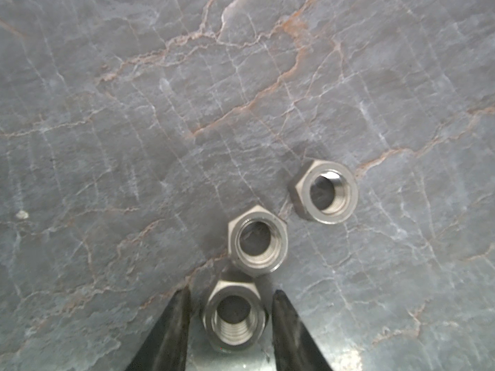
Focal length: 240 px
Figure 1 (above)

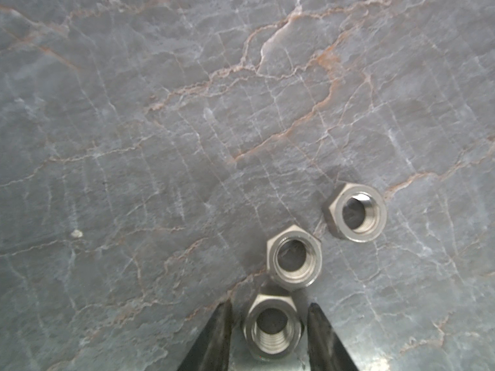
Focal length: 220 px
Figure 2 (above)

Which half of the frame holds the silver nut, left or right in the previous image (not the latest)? right
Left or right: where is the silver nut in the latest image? right
